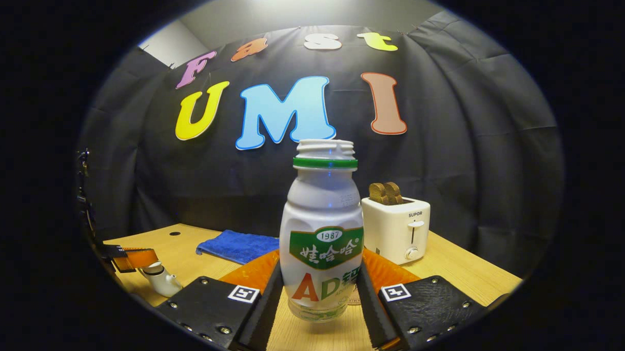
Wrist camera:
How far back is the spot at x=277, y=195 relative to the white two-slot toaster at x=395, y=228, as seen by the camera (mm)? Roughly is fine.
251
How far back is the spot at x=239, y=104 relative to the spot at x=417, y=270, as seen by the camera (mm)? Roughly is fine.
288
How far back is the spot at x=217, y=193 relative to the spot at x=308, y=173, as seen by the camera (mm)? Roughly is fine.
463
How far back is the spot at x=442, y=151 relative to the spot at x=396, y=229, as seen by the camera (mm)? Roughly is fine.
193
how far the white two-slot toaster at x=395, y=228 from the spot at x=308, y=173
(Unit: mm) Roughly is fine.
280
